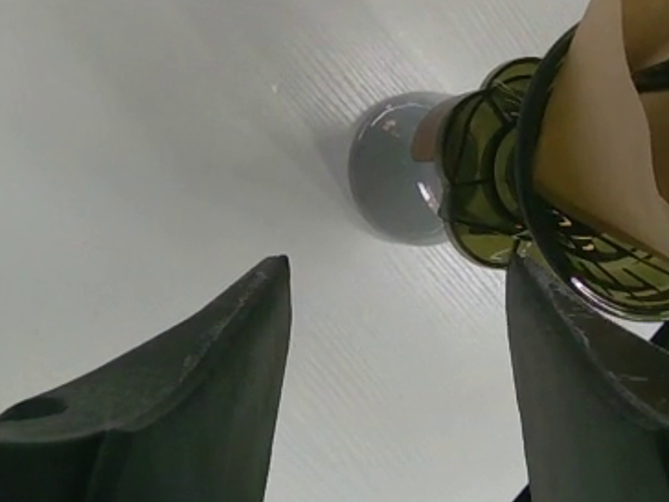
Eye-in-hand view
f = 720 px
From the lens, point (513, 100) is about 26.8 centimeters away.
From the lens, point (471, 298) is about 43.4 centimeters away.
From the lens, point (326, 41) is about 39.7 centimeters away.
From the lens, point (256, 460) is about 11.6 centimeters away.
